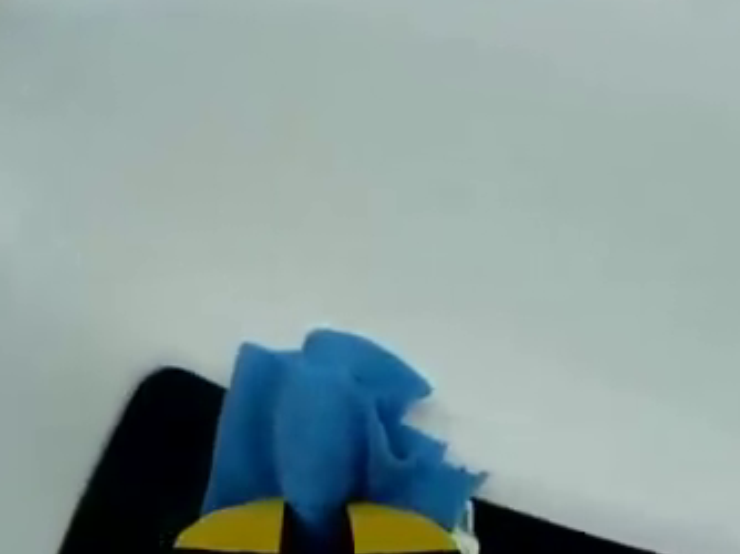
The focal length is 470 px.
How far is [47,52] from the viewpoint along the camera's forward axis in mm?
252

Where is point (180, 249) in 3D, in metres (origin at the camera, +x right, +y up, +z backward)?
(-0.073, 0.011, -0.171)

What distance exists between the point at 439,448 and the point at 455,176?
104mm

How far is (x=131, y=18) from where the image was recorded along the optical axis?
250mm

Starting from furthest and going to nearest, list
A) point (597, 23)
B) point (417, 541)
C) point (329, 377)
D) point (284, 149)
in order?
point (597, 23) → point (284, 149) → point (329, 377) → point (417, 541)

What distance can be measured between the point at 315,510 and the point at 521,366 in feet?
0.27

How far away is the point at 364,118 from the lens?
191 millimetres

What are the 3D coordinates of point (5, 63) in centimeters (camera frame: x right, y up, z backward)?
(-28.2, 18.0, -26.0)

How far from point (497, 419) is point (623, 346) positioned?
53 mm

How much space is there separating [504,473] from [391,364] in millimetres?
53

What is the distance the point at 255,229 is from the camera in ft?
0.56

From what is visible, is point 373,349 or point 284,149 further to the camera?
point 284,149

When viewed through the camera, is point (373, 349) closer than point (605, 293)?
Yes

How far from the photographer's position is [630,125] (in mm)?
182

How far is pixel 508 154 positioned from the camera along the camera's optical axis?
7.03 inches

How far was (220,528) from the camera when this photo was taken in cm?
8.4

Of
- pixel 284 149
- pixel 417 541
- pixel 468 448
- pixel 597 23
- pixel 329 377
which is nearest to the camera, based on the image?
pixel 417 541

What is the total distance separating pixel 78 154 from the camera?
201 mm

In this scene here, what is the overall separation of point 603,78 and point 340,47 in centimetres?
13.2

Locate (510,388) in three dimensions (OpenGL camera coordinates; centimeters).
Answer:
(4.6, -3.5, -14.3)

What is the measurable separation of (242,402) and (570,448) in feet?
0.34

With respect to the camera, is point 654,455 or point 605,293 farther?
point 605,293

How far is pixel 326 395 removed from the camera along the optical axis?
11.0cm
